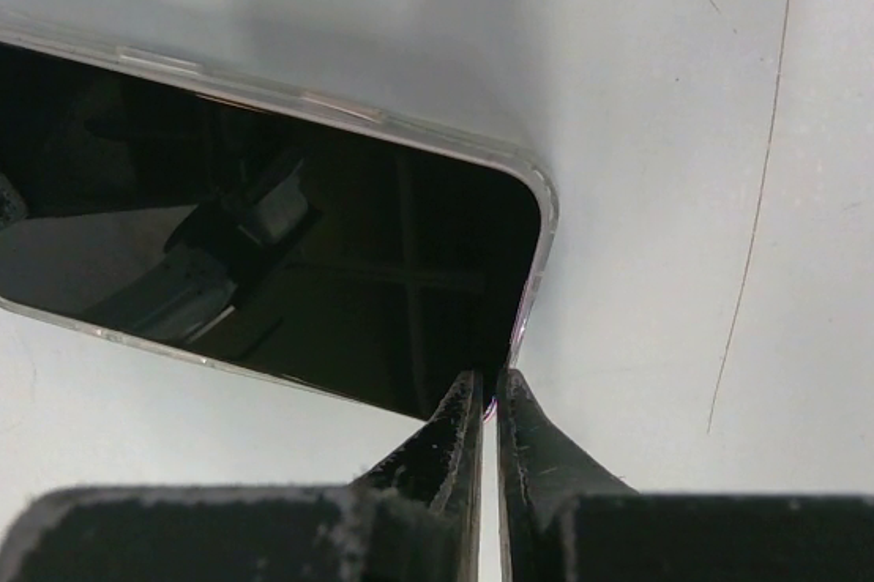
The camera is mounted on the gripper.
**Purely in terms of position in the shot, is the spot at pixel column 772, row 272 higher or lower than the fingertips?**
higher

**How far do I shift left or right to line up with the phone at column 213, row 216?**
left by 6.5 centimetres

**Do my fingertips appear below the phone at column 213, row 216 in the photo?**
yes

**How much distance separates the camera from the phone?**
approx. 15.2 centimetres

